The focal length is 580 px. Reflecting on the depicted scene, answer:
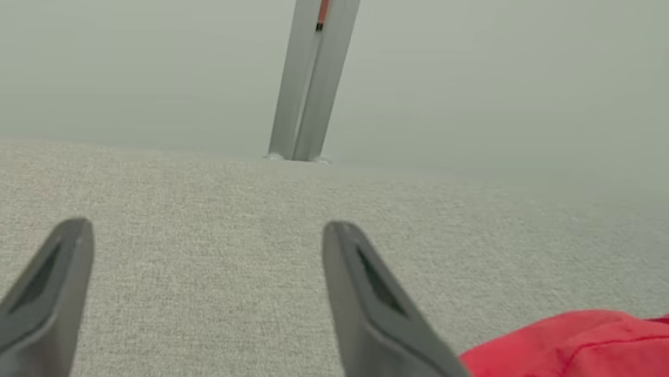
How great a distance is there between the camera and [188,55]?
0.715m

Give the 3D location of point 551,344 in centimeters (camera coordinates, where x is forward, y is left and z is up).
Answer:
(23.7, -7.9, -5.9)

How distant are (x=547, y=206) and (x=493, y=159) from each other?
1.314 feet

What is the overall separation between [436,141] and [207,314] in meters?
0.634

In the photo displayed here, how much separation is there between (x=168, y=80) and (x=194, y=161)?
319 mm

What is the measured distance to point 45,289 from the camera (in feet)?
0.259

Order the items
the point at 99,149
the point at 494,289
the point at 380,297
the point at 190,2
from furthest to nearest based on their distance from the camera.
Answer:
1. the point at 190,2
2. the point at 99,149
3. the point at 494,289
4. the point at 380,297

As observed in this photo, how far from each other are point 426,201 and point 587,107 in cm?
53.0

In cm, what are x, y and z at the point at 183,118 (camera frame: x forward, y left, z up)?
(75.2, 20.0, 9.6)

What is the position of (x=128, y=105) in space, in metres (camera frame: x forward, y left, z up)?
(0.723, 0.268, 0.112)

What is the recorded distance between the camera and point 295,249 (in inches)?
13.94

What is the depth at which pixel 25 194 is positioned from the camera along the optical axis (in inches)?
13.48

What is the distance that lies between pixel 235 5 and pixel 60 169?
0.390 metres

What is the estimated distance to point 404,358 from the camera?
8.1 centimetres

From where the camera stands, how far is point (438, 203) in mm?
468

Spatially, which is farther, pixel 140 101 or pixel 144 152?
pixel 140 101

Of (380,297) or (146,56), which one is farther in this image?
(146,56)

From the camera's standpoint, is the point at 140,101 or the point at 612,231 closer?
the point at 612,231

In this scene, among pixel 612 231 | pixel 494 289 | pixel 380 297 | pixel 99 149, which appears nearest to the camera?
pixel 380 297

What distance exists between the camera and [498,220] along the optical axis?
1.512ft

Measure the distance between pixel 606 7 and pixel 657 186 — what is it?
316 mm

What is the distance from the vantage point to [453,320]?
0.330 metres

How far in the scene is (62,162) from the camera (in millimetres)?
397
